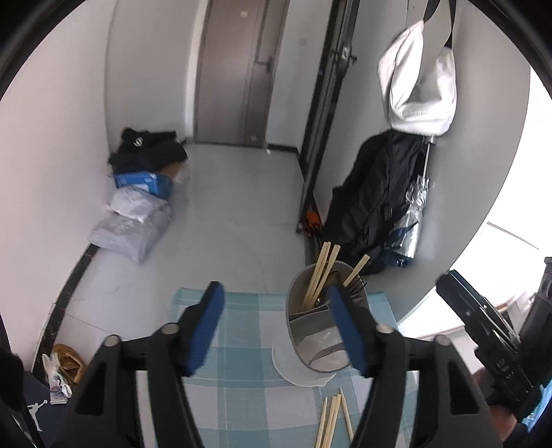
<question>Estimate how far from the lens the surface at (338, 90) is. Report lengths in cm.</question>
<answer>The depth is 70.0 cm.</answer>
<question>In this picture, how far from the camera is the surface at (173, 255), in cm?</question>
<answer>Maybe 94.8 cm.</answer>
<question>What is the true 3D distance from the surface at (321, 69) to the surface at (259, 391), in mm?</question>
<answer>My estimate is 2224 mm.</answer>
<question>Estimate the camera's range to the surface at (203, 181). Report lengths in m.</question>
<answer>It's 1.538 m away.</answer>
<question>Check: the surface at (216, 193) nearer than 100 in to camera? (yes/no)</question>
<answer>yes</answer>
